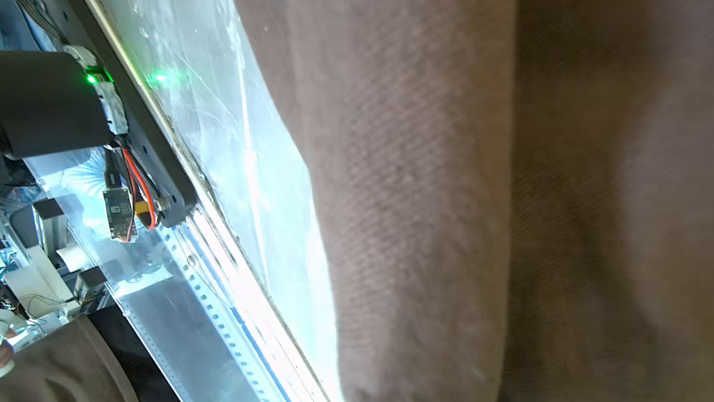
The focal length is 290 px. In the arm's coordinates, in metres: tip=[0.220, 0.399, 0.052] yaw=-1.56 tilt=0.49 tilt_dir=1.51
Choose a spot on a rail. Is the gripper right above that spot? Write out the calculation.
Rail: pixel (254, 286)
Going straight down, the gripper lands at: (451, 287)
Offset right in the picture ≈ -0.165 m
Offset up in the picture ≈ -0.064 m
Picture right, in the arm's axes = (cos(yaw), sin(yaw)) = (cos(-1.56), sin(-1.56)) = (0.011, -1.000)
Picture up, in the arm's axes = (-sin(yaw), cos(yaw)) = (1.000, 0.011)
Move = offset right · picture right + offset up · picture up = -0.165 · (0.011, -1.000) + (-0.064) · (1.000, 0.011) = (-0.066, 0.164) m
Goal = tip + move = (0.220, 0.399) + (-0.066, 0.164) = (0.154, 0.563) m
Length of the move = √((-0.066)² + 0.164²) = 0.177 m
Lined up (within 0.02 m)? 0.177 ≥ 0.02, so no
